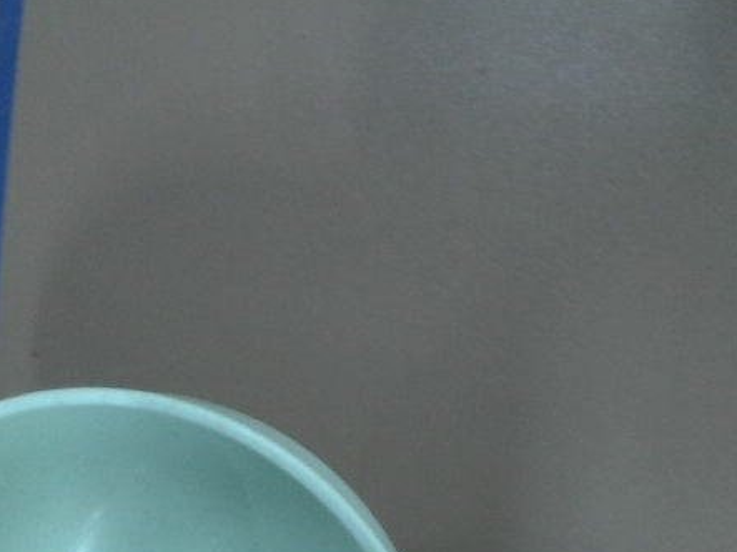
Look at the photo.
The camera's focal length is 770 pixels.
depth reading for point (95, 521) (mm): 185
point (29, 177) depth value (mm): 255
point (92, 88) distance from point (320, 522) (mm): 159
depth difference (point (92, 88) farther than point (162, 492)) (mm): 66
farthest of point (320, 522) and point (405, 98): point (405, 98)
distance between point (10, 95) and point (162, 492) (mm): 149
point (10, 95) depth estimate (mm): 255
